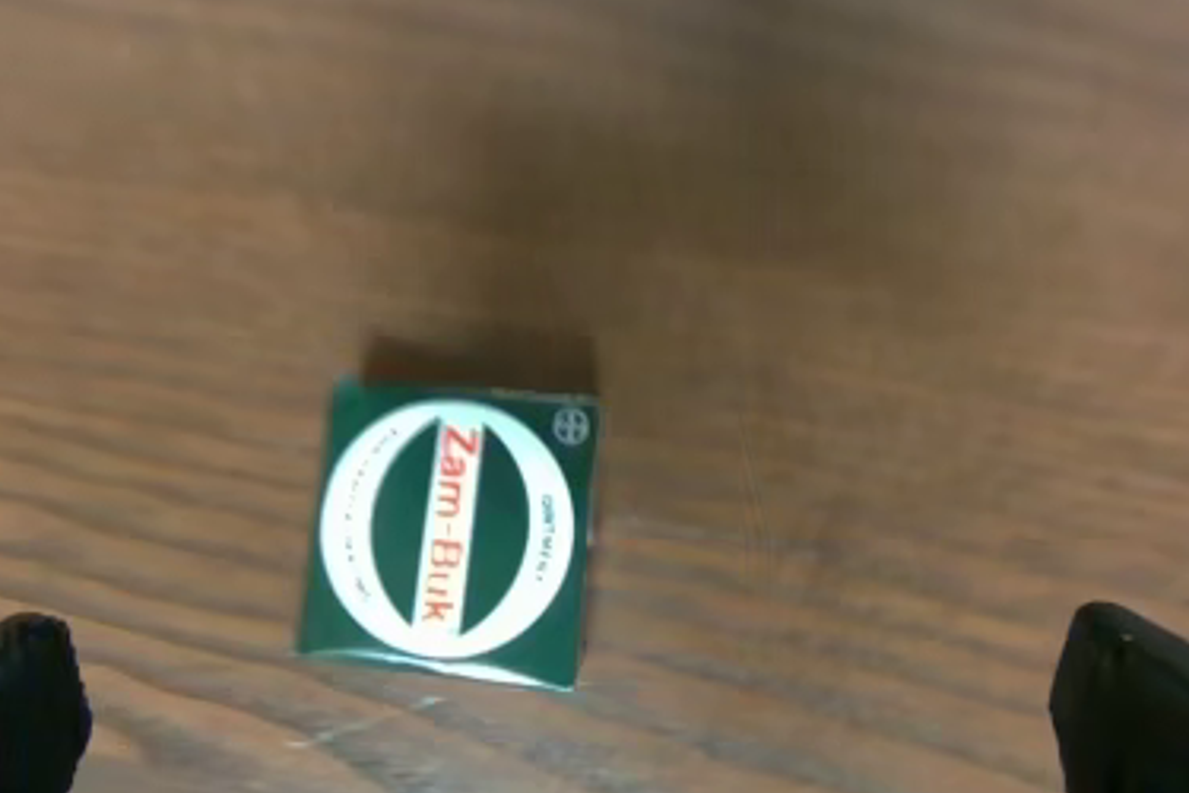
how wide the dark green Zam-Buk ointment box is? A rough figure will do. Around 0.06m
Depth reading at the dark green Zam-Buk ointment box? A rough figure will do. Around 0.23m
